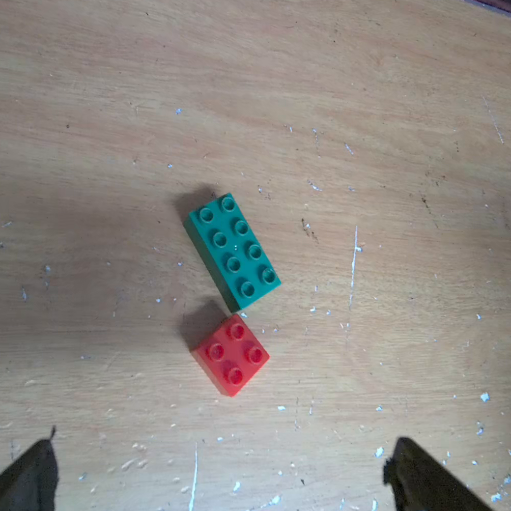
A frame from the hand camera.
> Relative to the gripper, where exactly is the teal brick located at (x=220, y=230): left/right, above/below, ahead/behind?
To get to the teal brick located at (x=220, y=230): 0.4 cm right, 0.7 cm up and 13.6 cm forward.
